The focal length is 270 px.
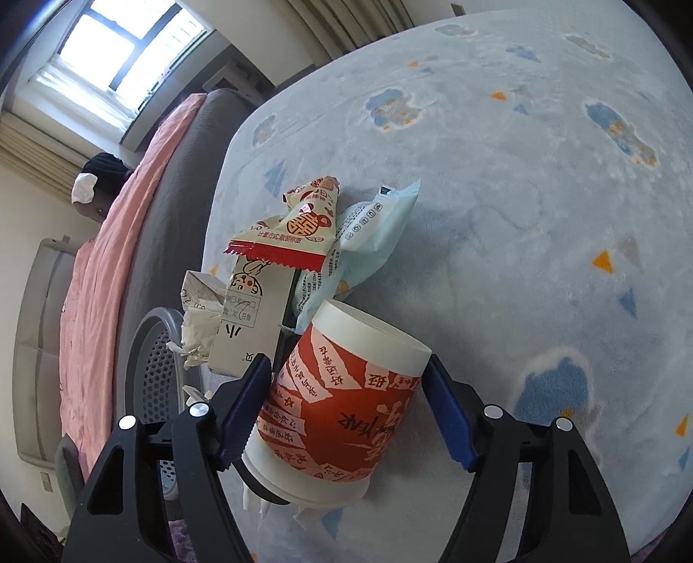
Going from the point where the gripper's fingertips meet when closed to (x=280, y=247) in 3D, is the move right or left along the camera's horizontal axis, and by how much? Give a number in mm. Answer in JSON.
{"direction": "left", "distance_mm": 31}

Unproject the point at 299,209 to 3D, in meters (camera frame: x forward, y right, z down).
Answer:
(0.141, -0.026, -0.044)

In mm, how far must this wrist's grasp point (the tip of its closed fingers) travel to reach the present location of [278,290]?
55

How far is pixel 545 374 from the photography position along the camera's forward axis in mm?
104

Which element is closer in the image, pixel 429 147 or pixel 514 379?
pixel 514 379

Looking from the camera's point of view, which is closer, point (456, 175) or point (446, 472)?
point (446, 472)

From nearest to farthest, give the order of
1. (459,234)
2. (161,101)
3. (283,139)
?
(459,234)
(283,139)
(161,101)

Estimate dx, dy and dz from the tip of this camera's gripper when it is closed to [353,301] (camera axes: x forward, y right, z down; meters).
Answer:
(0.043, 0.003, -0.029)

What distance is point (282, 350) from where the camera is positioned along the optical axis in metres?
0.14

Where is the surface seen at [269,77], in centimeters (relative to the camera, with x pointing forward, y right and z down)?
(137.4, -54.9, -150.3)

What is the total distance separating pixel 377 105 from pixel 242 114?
84.7 cm

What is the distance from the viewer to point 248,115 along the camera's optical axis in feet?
2.70

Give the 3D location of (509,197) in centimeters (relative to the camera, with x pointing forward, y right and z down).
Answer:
(14.1, 10.4, -5.9)

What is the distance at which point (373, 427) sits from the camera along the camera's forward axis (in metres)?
0.09

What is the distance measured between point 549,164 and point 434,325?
142mm

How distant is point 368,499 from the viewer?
0.409ft

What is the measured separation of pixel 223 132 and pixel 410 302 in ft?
2.83

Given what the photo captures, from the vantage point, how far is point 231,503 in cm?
16.6

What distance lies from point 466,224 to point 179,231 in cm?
56.7

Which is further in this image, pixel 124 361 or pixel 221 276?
pixel 124 361

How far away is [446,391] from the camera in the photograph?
0.09 m

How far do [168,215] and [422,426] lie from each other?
2.010ft

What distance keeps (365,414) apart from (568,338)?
0.371 feet

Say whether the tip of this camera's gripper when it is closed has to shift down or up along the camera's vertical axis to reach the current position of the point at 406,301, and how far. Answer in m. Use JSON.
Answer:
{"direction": "up", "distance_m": 0.030}

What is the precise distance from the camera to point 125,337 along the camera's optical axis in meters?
0.36

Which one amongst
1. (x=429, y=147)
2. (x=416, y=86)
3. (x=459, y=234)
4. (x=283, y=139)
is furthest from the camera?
(x=283, y=139)

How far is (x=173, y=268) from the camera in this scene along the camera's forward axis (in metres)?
0.46
